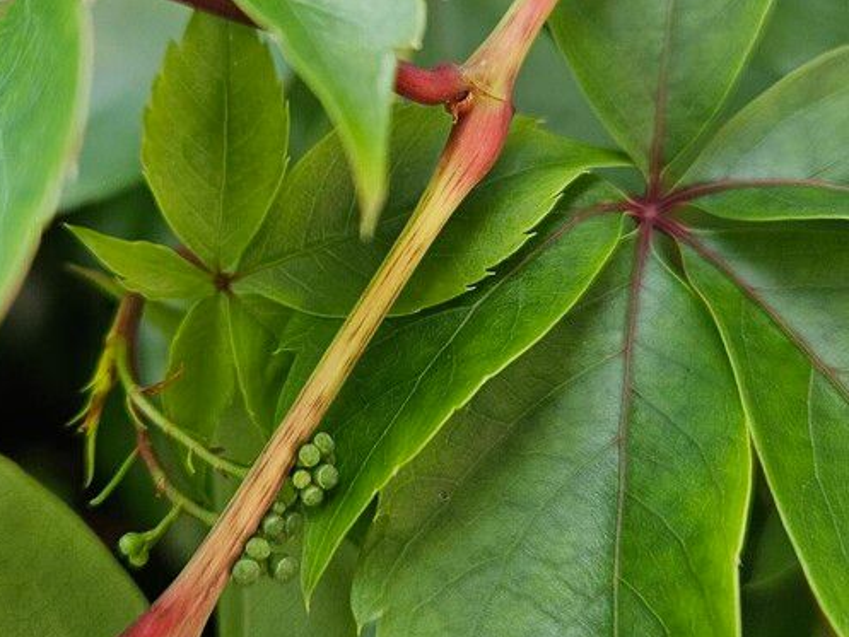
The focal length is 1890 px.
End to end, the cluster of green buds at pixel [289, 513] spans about 1.7 cm.
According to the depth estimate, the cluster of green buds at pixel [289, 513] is 19.5 cm from the camera.
